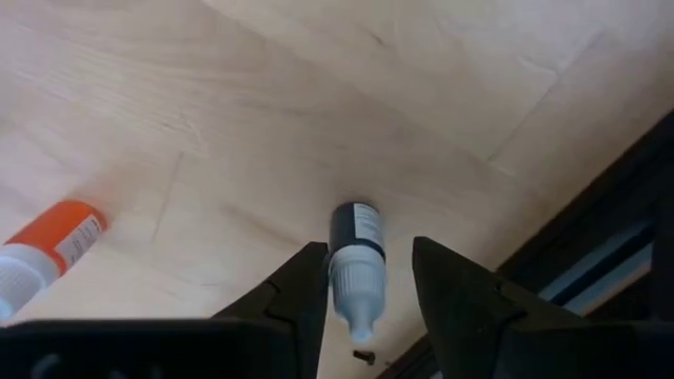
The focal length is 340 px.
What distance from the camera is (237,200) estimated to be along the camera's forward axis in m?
0.127

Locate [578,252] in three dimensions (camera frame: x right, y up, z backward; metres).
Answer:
(0.086, -0.022, -0.121)

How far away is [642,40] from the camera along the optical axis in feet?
0.307

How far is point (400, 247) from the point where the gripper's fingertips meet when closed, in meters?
0.032

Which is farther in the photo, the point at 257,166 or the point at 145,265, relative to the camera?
the point at 145,265

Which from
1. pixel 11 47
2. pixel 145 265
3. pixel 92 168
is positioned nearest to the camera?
pixel 11 47

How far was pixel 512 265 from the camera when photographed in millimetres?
137

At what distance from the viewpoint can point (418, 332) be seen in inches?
6.64

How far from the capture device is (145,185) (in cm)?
12.4

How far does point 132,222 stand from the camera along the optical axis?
13.4 centimetres

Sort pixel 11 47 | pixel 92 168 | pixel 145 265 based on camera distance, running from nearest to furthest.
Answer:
pixel 11 47, pixel 92 168, pixel 145 265

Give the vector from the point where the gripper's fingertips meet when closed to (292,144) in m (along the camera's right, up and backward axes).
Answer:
(-0.026, 0.034, -0.005)

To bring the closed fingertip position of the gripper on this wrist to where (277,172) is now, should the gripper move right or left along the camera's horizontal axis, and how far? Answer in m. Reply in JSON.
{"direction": "left", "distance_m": 0.032}

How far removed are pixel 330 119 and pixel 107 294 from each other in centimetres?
13.5

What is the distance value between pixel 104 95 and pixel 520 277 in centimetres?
16.1

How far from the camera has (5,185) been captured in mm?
126

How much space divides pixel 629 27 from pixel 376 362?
0.175 m

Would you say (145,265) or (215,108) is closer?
(215,108)

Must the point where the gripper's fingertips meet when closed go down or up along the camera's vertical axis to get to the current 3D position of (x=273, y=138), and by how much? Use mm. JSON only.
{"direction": "up", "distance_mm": 36}

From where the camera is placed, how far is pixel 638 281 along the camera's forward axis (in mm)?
125

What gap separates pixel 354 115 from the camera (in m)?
0.108

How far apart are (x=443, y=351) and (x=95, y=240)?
12.8cm

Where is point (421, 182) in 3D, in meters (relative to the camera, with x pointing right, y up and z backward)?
(0.029, 0.003, -0.120)

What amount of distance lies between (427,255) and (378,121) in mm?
44

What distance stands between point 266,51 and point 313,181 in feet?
0.150

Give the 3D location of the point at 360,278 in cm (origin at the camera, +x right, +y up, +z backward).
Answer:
(0.6, -2.5, -9.9)

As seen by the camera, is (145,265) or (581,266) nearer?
(581,266)
